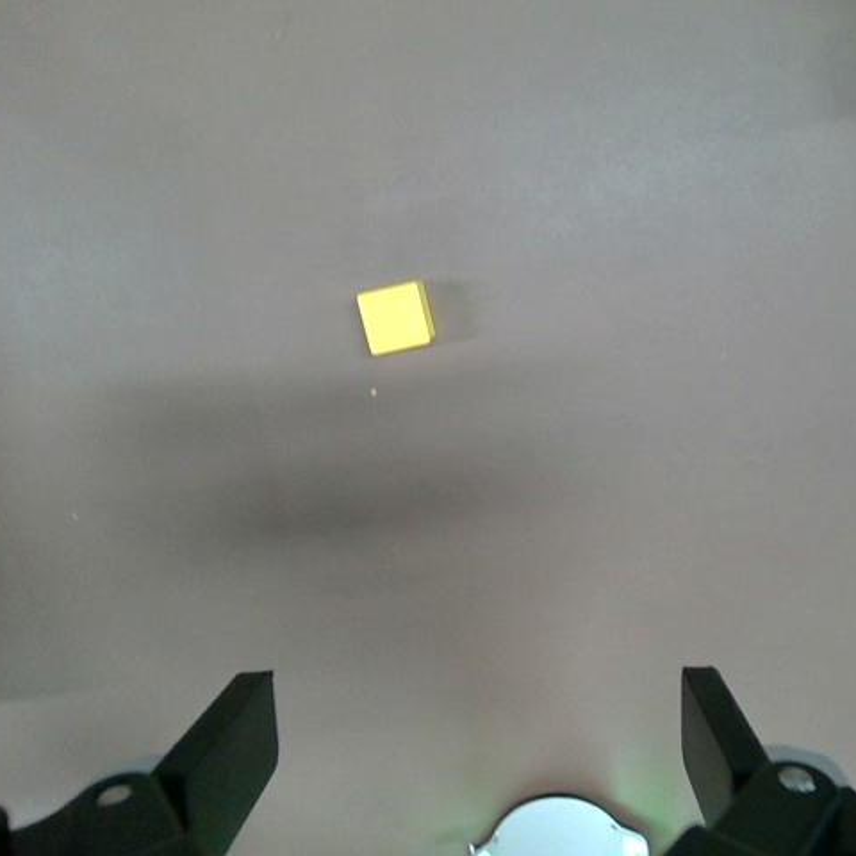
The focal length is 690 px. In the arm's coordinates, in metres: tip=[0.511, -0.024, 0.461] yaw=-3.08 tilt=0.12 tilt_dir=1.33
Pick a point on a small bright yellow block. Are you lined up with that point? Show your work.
Small bright yellow block: at (396, 311)
Spot straight below the gripper: (525, 379)
Error right in the image ≈ -0.101 m
Error up in the image ≈ 0.065 m
Image right, in the arm's axes = (cos(yaw), sin(yaw)) = (cos(-3.08), sin(-3.08)) = (-0.998, -0.062)
Image up, in the arm's axes = (-sin(yaw), cos(yaw)) = (0.062, -0.998)
Move = error right × image right + error up × image up = -0.101 × (-0.998, -0.062) + 0.065 × (0.062, -0.998) = (0.105, -0.059) m
Target = tip + move = (0.511, -0.024) + (0.105, -0.059) = (0.616, -0.083) m
Length of the move = √(0.105² + (-0.059)²) = 0.120 m
Lined up (within 0.02 m)? 0.120 ≥ 0.02, so no
